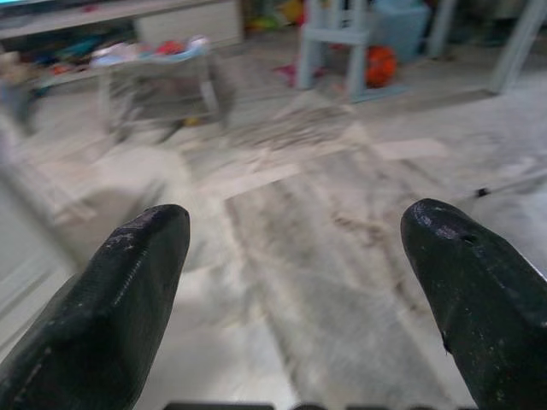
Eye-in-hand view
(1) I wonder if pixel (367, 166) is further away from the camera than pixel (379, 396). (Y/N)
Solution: Y
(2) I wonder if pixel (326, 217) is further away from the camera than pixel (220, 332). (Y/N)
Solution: Y
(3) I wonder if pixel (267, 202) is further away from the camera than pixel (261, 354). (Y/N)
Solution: Y
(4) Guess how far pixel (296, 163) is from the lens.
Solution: 1.297 metres.
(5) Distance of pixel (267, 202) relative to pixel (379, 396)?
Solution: Straight line: 0.641 metres.
